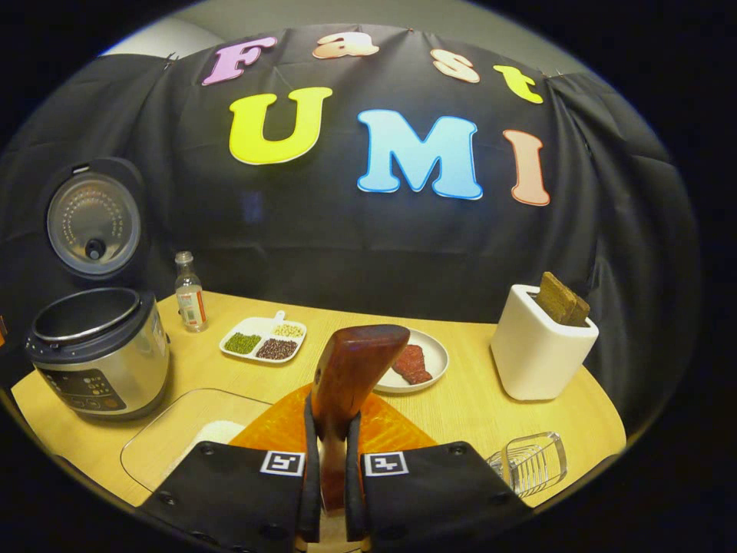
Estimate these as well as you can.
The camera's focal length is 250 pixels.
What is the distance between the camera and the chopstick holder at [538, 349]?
28.6 centimetres.
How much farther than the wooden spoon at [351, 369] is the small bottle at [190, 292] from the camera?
33.6 centimetres.
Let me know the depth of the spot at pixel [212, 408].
25.5 centimetres.
